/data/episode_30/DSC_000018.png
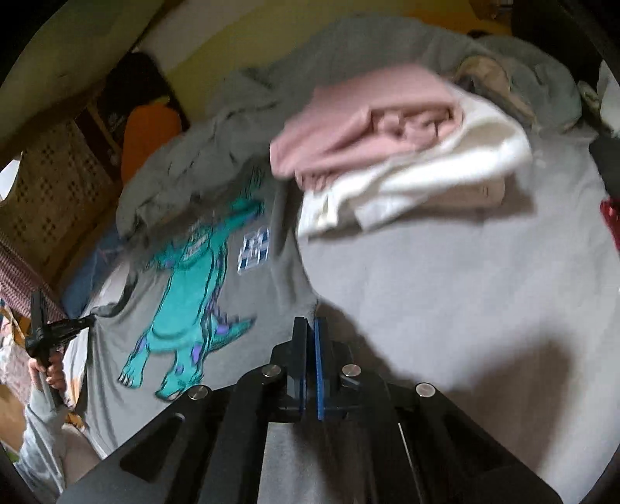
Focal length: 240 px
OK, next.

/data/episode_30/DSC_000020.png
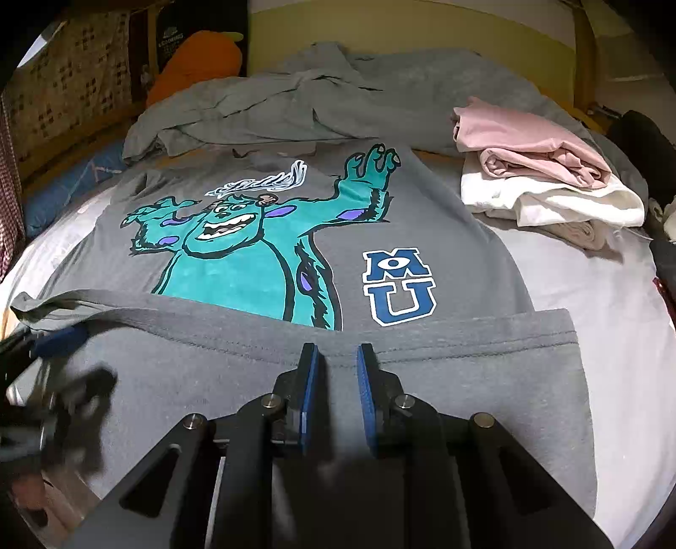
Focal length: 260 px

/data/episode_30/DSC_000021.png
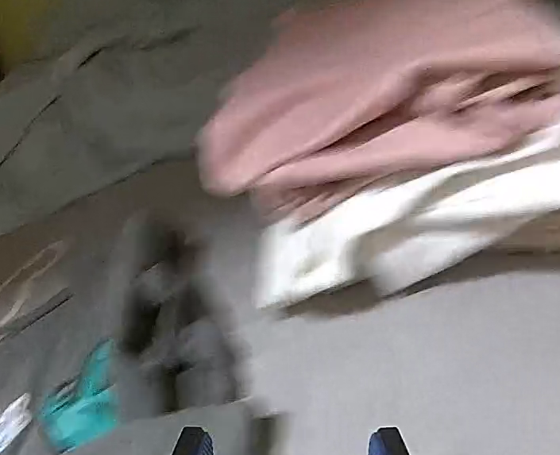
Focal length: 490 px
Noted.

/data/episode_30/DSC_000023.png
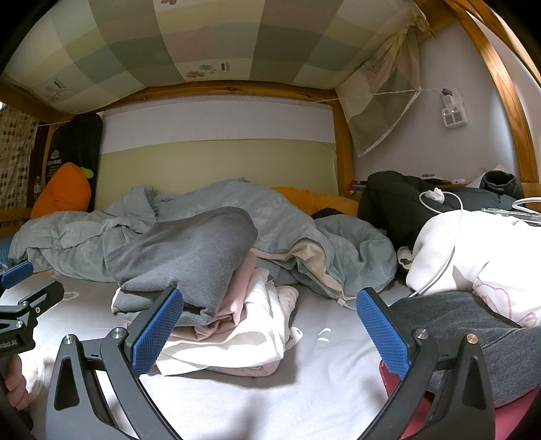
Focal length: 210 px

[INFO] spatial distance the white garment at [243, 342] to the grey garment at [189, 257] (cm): 9
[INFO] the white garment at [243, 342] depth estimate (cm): 16
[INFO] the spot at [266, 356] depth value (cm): 15
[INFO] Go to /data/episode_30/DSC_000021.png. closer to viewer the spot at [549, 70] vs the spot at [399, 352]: spot at [549, 70]
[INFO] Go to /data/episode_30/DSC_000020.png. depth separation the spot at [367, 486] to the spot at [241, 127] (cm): 46
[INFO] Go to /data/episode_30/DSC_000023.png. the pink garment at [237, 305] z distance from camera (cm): 18
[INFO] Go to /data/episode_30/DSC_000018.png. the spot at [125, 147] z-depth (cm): 84
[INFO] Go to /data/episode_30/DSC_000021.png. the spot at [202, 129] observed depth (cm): 49
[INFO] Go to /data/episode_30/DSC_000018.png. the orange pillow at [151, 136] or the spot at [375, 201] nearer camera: spot at [375, 201]
